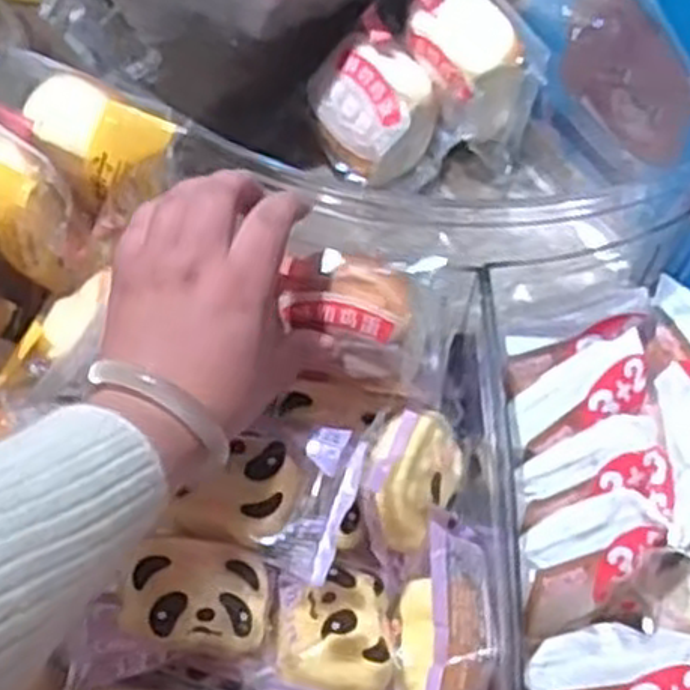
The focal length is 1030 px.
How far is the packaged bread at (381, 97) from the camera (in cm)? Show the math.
Opposite edges: (418, 61), (332, 167)
Real size ≈ 8.8 cm
Size in pixels = √((418 − 332)² + (167 − 61)²) = 136 px
Distance = focal length × real size / size in pixels = 1030 × 8.8 / 136 = 66.6 cm
